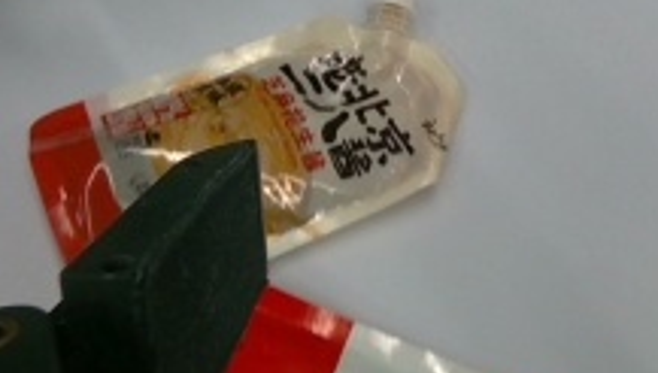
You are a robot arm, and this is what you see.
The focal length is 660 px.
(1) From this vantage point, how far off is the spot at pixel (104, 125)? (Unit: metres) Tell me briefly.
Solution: Roughly 0.254 m from the viewpoint.
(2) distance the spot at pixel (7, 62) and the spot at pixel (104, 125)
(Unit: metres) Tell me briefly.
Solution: Close to 0.065 m.
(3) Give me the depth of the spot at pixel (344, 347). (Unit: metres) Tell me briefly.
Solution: It's about 0.226 m away.
